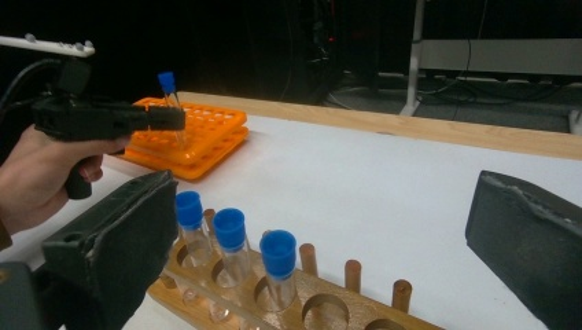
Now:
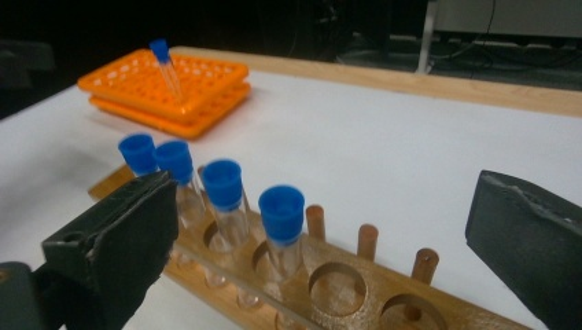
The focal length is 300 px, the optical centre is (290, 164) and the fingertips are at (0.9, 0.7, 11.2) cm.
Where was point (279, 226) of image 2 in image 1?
[276, 264]
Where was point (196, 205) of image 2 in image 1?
[204, 245]
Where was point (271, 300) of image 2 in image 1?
[269, 328]
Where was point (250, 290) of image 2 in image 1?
[252, 321]
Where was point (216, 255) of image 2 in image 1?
[222, 289]
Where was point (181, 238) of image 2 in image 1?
[191, 274]
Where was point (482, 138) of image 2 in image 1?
[457, 177]
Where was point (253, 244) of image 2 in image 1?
[254, 279]
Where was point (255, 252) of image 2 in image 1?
[256, 286]
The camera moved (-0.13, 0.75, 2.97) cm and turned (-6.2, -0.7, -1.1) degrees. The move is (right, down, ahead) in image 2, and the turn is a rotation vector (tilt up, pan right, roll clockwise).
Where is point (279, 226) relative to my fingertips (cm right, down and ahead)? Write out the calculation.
In image 1: (276, 264)
Lens distortion: small
Without the rotation = (276, 264) rotated by (6.2, 0.7, 1.1) degrees = (278, 229)
Shift in y = 229 - 226 = 3 px, too small to triangulate
Estimated depth ≈ 10.3 cm
Right of the camera = (x - centre x) * depth / focal length = (279 - 290) * 10.3 / 300 = -0.4 cm
Down from the camera = (y - centre y) * depth / focal length = (226 - 164) * 10.3 / 300 = 2.1 cm
Offset = (right, down, depth) - fingertips = (-0.4, 2.1, 10.3) - (0.9, 0.7, 11.2) = (-1.3, 1.4, -0.9) cm
Would the fingertips close on that exact spot? maybe
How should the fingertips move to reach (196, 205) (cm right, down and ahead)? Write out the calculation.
In image 1: (204, 245)
Lens distortion: small, but there's too little parallax to triangulate reliably
Estimated depth ≈ 15.5 cm
Right of the camera = (x - centre x) * depth / focal length = (196 - 290) * 15.5 / 300 = -4.9 cm
Down from the camera = (y - centre y) * depth / focal length = (205 - 164) * 15.5 / 300 = 2.1 cm
Offset = (right, down, depth) - fingertips = (-4.9, 2.1, 15.5) - (0.9, 0.7, 11.2) = (-5.8, 1.4, 4.3) cm
Would the fingertips close on that exact spot? no
